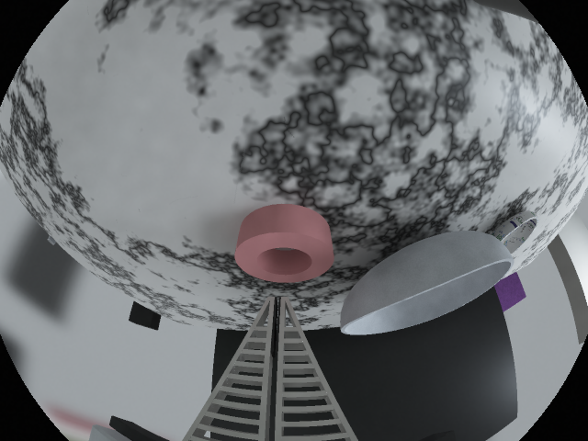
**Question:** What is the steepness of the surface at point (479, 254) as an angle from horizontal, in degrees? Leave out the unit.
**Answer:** 85

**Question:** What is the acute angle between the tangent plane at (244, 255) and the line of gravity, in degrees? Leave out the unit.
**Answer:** 90

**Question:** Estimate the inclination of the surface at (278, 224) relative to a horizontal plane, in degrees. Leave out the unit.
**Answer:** 90

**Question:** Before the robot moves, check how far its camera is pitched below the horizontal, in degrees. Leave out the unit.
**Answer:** 42

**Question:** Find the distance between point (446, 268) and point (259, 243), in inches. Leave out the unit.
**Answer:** 3.7

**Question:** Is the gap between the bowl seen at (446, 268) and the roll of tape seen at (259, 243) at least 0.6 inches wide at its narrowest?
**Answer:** Yes.

